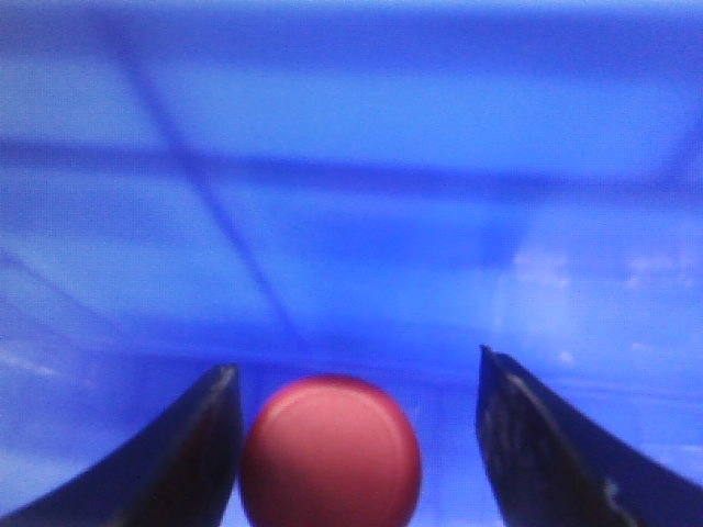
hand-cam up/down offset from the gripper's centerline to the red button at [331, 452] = Down: 10 mm
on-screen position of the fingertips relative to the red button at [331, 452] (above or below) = Above
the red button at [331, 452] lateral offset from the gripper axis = Left: 6 mm
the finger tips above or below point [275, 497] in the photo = Above
